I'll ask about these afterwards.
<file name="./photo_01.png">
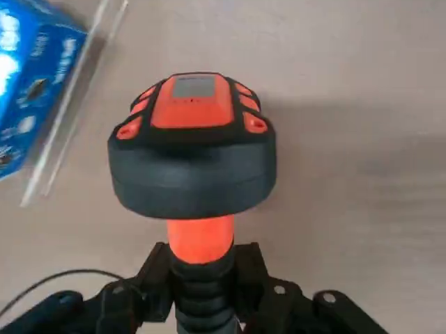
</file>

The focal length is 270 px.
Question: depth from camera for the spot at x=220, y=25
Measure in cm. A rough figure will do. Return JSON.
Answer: {"answer_cm": 26}

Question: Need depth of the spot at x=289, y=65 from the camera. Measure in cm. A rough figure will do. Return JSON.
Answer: {"answer_cm": 26}

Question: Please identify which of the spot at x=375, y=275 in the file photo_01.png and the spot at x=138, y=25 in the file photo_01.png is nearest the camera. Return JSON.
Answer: {"answer": "spot at x=138, y=25 in the file photo_01.png"}

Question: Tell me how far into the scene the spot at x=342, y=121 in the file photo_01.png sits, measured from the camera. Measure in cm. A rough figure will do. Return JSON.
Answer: {"answer_cm": 27}

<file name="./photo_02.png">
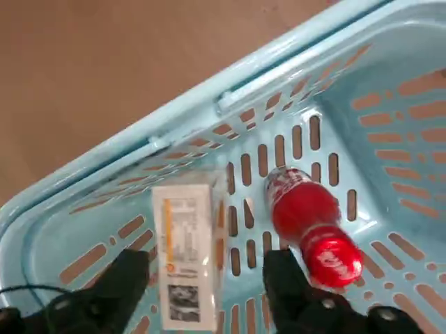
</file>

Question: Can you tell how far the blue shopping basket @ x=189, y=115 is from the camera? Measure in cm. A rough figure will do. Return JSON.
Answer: {"answer_cm": 14}

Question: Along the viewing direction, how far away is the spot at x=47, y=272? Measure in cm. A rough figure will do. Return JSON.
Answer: {"answer_cm": 18}

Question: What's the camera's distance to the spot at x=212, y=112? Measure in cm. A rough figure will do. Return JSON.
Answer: {"answer_cm": 14}

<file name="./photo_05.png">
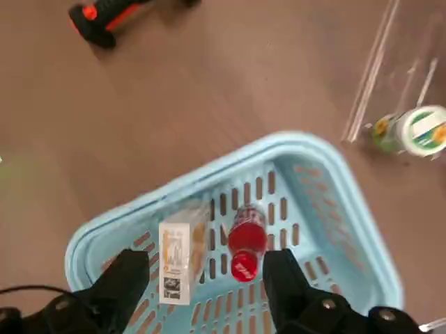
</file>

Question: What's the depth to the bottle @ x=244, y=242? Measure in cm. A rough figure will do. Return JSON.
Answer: {"answer_cm": 32}

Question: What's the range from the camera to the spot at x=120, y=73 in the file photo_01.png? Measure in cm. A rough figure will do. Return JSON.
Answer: {"answer_cm": 28}

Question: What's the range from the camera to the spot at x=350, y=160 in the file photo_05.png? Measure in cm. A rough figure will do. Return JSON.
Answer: {"answer_cm": 43}

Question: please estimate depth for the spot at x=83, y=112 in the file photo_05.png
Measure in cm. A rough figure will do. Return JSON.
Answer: {"answer_cm": 47}

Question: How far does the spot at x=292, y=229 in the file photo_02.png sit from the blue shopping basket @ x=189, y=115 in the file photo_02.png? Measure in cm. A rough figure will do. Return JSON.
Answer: {"answer_cm": 10}

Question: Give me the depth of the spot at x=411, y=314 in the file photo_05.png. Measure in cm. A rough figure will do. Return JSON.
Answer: {"answer_cm": 44}

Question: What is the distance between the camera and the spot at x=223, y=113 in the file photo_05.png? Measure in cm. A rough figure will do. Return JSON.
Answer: {"answer_cm": 44}

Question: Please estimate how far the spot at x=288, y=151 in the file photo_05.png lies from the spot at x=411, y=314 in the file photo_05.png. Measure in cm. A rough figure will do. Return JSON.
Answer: {"answer_cm": 40}

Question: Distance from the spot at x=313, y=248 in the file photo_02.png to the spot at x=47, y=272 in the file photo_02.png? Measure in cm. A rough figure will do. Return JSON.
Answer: {"answer_cm": 17}

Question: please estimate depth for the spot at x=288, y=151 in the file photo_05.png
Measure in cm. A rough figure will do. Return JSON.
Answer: {"answer_cm": 27}

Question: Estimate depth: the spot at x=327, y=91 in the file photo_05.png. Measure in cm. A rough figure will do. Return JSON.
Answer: {"answer_cm": 42}

